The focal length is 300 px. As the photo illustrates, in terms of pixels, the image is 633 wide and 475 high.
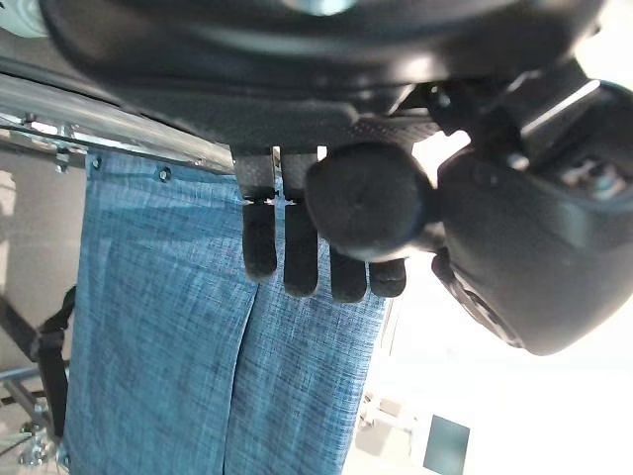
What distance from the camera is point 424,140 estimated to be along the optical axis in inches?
3.83

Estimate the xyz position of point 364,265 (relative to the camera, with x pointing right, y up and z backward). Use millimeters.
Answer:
(16, -8, -138)

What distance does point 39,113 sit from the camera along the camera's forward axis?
18.1cm

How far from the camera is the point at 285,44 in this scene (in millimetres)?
43

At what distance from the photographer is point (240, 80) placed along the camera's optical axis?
0.165 feet

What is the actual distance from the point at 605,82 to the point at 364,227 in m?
0.055

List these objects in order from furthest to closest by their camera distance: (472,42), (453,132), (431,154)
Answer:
1. (431,154)
2. (453,132)
3. (472,42)

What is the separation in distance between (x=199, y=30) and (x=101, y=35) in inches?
0.59

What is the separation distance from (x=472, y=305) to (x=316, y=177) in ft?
0.197

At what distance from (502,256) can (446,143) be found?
0.050 metres

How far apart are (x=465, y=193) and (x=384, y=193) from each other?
0.064 feet

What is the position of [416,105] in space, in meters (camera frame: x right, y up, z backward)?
(0.023, 0.038, -0.078)

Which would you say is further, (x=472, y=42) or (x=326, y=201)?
(x=326, y=201)

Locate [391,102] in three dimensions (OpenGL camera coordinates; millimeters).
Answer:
(13, 30, -61)

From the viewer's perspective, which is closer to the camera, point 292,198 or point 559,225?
point 559,225

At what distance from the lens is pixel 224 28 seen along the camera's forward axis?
4.1 cm

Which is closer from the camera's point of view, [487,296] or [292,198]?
[487,296]

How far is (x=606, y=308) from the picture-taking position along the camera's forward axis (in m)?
0.060

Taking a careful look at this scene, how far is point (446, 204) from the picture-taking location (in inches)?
2.90

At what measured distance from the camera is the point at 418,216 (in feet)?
0.251

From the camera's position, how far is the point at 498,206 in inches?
2.44

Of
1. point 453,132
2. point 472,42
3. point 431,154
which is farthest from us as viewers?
point 431,154
